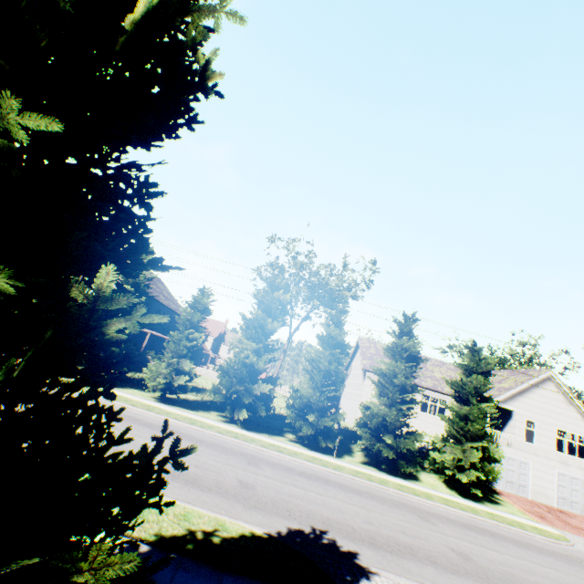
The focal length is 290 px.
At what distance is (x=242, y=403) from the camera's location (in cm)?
2097

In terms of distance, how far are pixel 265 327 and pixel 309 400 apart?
6198 mm

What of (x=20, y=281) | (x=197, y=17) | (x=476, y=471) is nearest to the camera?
(x=20, y=281)

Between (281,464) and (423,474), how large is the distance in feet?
41.6

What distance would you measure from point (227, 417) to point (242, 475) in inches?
462

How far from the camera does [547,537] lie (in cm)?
1590

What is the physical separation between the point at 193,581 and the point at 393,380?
18.6 meters

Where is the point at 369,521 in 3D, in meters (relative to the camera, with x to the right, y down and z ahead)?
(2.84, 8.45, 10.76)

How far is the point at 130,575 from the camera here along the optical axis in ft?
8.99

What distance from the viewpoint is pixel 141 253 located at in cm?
286

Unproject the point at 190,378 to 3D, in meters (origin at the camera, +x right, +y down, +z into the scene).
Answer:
(-7.56, 6.40, 21.69)

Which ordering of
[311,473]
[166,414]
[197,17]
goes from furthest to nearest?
[166,414], [311,473], [197,17]

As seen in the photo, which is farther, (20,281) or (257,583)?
(257,583)

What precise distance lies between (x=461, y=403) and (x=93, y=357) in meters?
25.5

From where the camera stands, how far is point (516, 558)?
11.6 metres

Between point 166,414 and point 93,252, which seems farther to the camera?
point 166,414

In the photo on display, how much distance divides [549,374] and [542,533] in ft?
53.6

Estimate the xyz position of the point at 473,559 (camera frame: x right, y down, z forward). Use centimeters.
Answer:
(633, 936, 1020)

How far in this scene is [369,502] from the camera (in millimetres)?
12930

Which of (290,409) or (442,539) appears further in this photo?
(290,409)

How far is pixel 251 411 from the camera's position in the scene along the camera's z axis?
824 inches

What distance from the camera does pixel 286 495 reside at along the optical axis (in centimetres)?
1078

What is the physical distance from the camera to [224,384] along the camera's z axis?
784 inches
